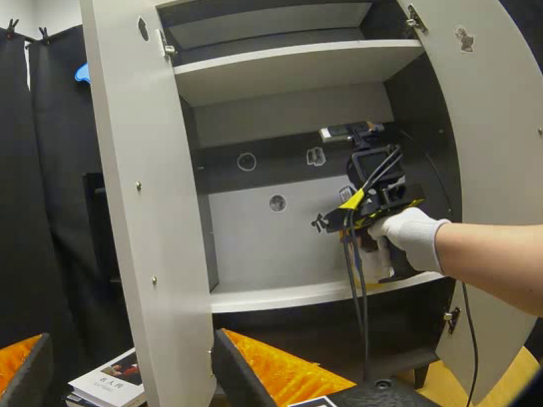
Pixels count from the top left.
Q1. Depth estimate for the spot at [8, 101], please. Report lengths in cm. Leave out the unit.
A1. 71.2

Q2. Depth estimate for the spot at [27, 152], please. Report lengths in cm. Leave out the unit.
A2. 78.9

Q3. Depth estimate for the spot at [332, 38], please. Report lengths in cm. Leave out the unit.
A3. 68.7

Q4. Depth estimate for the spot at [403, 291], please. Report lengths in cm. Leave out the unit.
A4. 72.8

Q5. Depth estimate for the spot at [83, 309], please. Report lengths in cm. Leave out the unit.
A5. 91.4

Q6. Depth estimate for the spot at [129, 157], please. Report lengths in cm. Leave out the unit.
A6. 24.1

